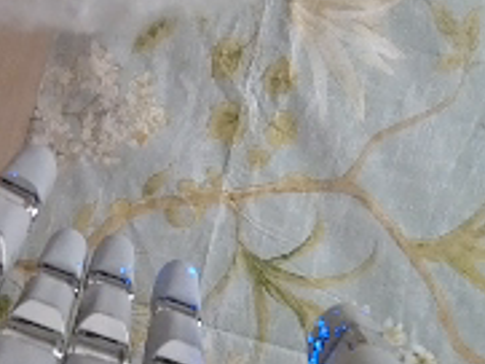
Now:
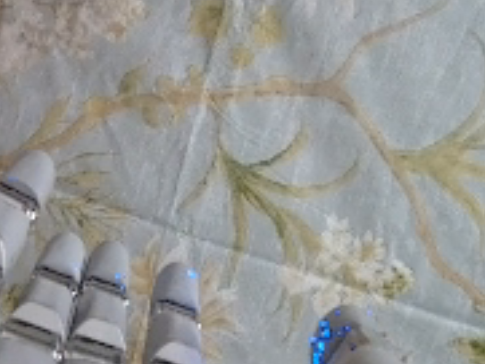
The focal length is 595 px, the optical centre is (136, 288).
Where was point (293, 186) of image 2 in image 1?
[312, 277]
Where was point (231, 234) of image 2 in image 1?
[254, 325]
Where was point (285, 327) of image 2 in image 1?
out of view
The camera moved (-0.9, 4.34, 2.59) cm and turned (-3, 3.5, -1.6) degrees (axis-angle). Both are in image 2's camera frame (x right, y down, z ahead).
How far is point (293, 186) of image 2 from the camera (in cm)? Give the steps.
Same point in image 1: (312, 277)
Lens distortion: small, but non-square pixels can throw off triangulation
Depth ≈ 46.6 cm
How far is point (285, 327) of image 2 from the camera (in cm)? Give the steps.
Same point in image 1: out of view, so can't triangulate
Depth ≈ 47.7 cm
